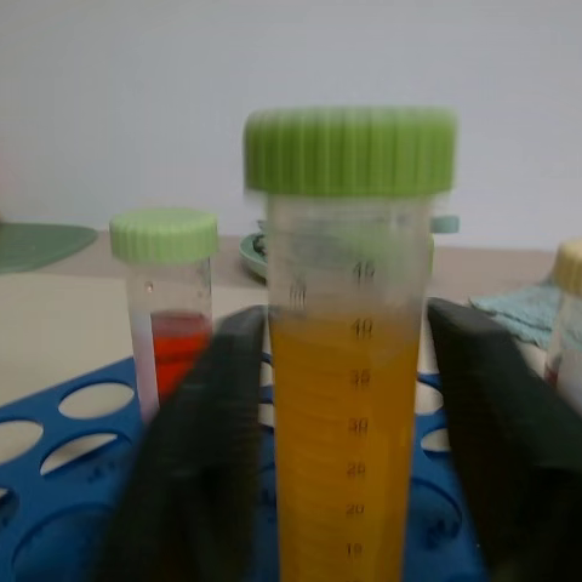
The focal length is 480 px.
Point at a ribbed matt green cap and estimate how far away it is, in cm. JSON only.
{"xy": [154, 235], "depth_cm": 14.2}
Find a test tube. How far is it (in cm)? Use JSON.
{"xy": [351, 178], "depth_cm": 7.1}
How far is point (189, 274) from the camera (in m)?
0.148
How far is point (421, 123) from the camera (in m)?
0.072
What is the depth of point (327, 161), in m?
0.071
